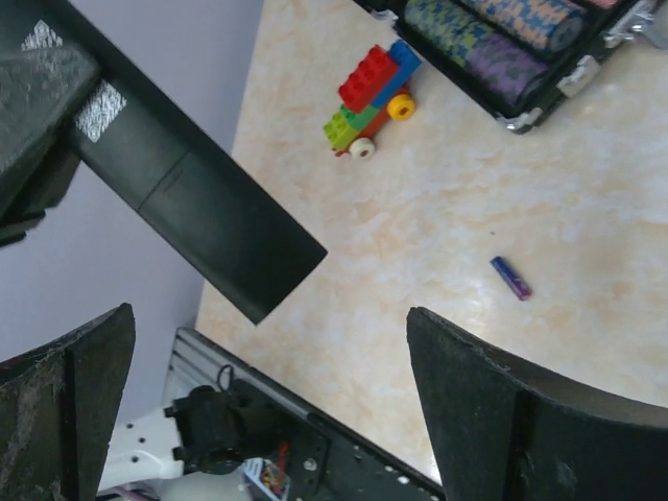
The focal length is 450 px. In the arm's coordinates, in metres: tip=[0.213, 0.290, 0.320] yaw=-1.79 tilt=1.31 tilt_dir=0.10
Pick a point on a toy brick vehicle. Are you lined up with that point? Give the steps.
Toy brick vehicle: at (375, 96)
Going straight down, the gripper lands at: (584, 357)
Offset right in the image ≈ -0.133 m
Offset up in the image ≈ 0.275 m
Image right, in the arm's axes = (cos(yaw), sin(yaw)) = (cos(-1.79), sin(-1.79)) = (-0.217, -0.976)
Image up, in the arm's axes = (-sin(yaw), cos(yaw)) = (0.976, -0.217)
Move = offset right · image right + offset up · image up = -0.133 · (-0.217, -0.976) + 0.275 · (0.976, -0.217) = (0.297, 0.070) m
Target = tip + move = (0.213, 0.290) + (0.297, 0.070) = (0.510, 0.360) m
Distance to move = √(0.297² + 0.070²) = 0.305 m
Lined up (within 0.02 m)? 0.305 ≥ 0.02, so no
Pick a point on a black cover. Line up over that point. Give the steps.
Black cover: at (157, 159)
Going straight down, the gripper lands at: (584, 357)
Offset right in the image ≈ -0.018 m
Offset up in the image ≈ 0.051 m
Image right, in the arm's axes = (cos(yaw), sin(yaw)) = (cos(-1.79), sin(-1.79)) = (-0.217, -0.976)
Image up, in the arm's axes = (-sin(yaw), cos(yaw)) = (0.976, -0.217)
Move = offset right · image right + offset up · image up = -0.018 · (-0.217, -0.976) + 0.051 · (0.976, -0.217) = (0.054, 0.007) m
Target = tip + move = (0.213, 0.290) + (0.054, 0.007) = (0.267, 0.297) m
Distance to move = √(0.054² + 0.007²) = 0.054 m
Already lined up (within 0.02 m)? 0.054 ≥ 0.02, so no
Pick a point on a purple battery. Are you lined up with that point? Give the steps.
Purple battery: at (514, 281)
Going straight down, the gripper lands at: (584, 357)
Offset right in the image ≈ -0.039 m
Offset up in the image ≈ 0.065 m
Image right, in the arm's axes = (cos(yaw), sin(yaw)) = (cos(-1.79), sin(-1.79)) = (-0.217, -0.976)
Image up, in the arm's axes = (-sin(yaw), cos(yaw)) = (0.976, -0.217)
Move = offset right · image right + offset up · image up = -0.039 · (-0.217, -0.976) + 0.065 · (0.976, -0.217) = (0.072, 0.024) m
Target = tip + move = (0.213, 0.290) + (0.072, 0.024) = (0.285, 0.314) m
Distance to move = √(0.072² + 0.024²) = 0.076 m
Lined up (within 0.02 m)? 0.076 ≥ 0.02, so no
